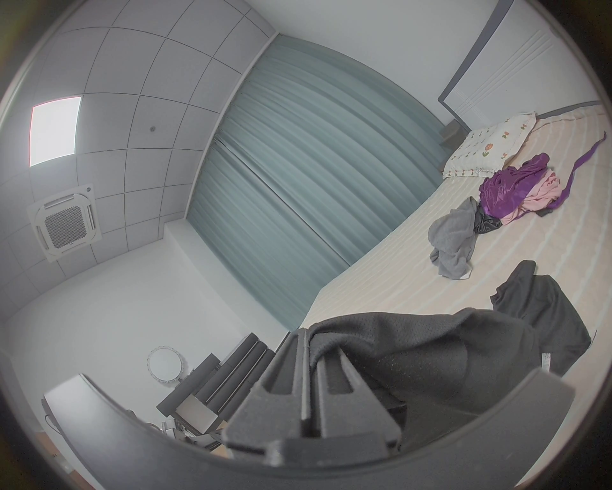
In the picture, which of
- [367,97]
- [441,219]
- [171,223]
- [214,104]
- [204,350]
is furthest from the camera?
[171,223]

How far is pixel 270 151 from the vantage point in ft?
5.66

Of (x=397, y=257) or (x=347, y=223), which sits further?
(x=347, y=223)

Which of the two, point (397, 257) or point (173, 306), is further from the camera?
point (173, 306)

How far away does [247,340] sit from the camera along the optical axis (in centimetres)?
213.9

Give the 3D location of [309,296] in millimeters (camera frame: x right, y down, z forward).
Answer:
(63, 700, 2191)

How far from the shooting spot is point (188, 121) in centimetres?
146.0

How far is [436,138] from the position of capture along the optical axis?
1.09 metres

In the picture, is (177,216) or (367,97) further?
(177,216)

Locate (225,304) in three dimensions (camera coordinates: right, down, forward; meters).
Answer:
(-1.216, 0.903, 2.297)

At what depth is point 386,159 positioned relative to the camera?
52.70 inches

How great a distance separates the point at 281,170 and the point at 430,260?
1679 millimetres

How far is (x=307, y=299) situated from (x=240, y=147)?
221.0 centimetres

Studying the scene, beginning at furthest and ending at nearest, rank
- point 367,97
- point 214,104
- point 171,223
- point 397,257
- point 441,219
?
point 171,223 → point 214,104 → point 367,97 → point 397,257 → point 441,219

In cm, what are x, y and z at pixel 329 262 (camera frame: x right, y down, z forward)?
(28.3, 19.4, 190.2)

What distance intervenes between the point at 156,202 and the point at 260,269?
6.360 ft

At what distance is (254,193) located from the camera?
198.5 centimetres

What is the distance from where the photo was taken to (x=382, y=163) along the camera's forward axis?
4.463 ft

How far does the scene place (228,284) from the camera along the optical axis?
8.269ft

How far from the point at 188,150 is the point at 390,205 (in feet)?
8.65

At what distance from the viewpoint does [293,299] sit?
7.638ft

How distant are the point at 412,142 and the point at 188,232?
348.7cm

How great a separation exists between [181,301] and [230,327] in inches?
35.00
